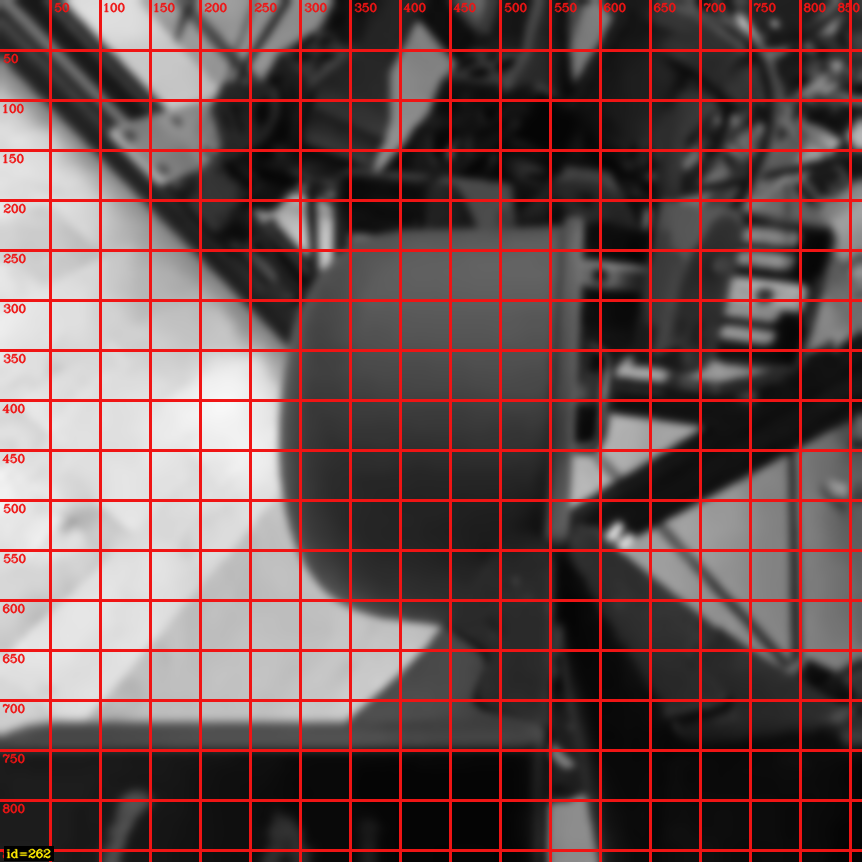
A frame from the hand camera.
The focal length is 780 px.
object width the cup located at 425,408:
0.05m
